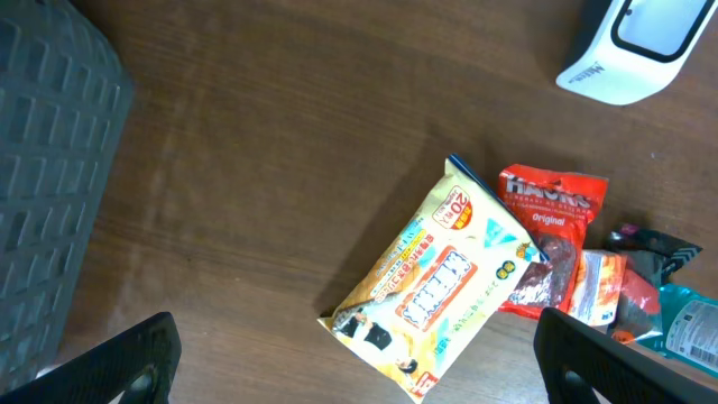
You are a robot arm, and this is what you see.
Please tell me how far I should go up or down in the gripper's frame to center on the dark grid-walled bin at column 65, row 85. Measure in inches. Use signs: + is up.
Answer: 1.4
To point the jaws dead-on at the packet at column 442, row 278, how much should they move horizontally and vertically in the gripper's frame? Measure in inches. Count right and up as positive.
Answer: 3.1, -5.7
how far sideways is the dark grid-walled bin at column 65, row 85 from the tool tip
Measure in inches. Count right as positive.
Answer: -7.9
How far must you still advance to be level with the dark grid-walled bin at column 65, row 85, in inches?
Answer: 7.2
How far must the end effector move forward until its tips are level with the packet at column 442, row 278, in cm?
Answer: 20.9
